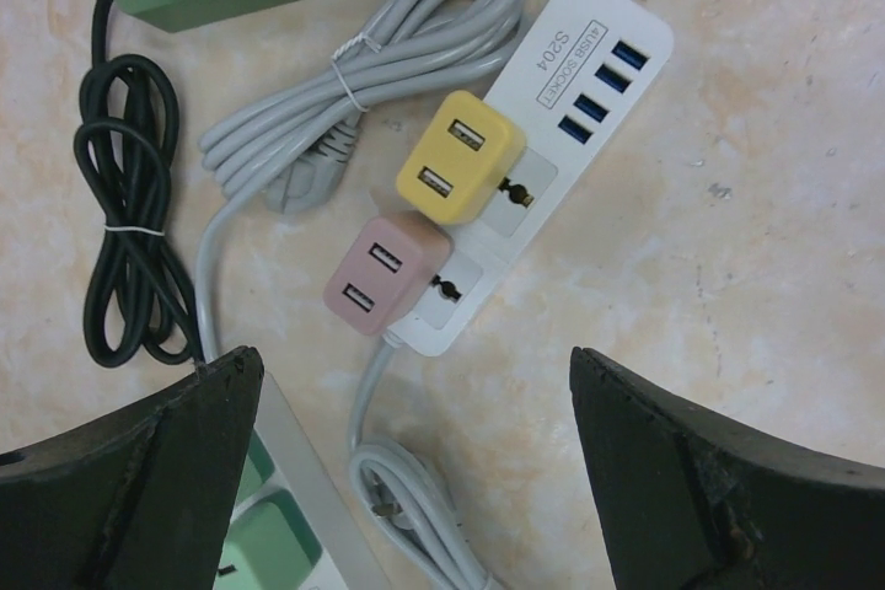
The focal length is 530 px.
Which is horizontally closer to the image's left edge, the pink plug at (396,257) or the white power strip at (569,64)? The pink plug
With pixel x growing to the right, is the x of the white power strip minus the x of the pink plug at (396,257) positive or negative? Positive
